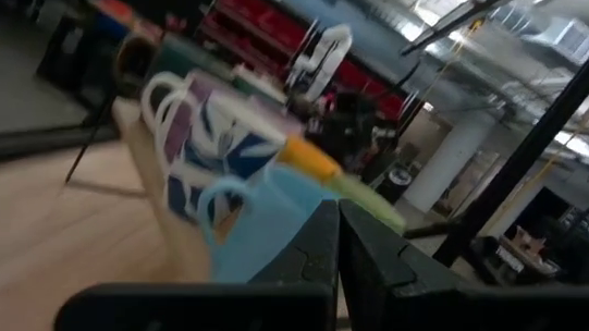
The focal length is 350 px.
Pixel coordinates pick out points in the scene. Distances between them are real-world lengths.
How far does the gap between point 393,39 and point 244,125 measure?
15.464 feet

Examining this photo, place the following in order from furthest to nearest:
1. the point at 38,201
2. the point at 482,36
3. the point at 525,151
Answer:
1. the point at 482,36
2. the point at 525,151
3. the point at 38,201

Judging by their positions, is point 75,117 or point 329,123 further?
point 75,117

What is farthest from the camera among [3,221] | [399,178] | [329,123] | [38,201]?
[399,178]

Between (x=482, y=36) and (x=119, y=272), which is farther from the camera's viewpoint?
(x=482, y=36)

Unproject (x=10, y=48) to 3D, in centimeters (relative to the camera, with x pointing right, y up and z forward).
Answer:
(-226.3, 93.5, 285.3)

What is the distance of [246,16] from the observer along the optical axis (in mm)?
3576

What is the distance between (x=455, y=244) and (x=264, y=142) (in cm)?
64.8

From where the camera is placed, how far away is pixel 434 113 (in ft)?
15.415

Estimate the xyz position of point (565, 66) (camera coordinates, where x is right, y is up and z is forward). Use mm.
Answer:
(3114, 1131, 3860)

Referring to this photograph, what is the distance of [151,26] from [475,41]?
3.678 meters

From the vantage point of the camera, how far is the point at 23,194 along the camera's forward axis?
0.447 meters

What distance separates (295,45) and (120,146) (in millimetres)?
3230

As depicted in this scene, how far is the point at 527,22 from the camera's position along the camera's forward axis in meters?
3.493

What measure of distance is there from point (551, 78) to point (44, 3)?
5.726m

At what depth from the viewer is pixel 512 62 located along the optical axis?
4.162m

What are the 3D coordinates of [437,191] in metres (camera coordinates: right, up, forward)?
(2.008, -0.359, 4.882)

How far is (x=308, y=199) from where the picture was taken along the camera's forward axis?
0.849 ft

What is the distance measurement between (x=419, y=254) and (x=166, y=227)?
0.275 meters

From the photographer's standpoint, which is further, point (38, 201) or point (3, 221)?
point (38, 201)

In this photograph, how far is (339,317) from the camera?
34.6 centimetres

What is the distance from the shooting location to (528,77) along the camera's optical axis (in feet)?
13.614

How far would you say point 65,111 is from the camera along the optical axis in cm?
254.4
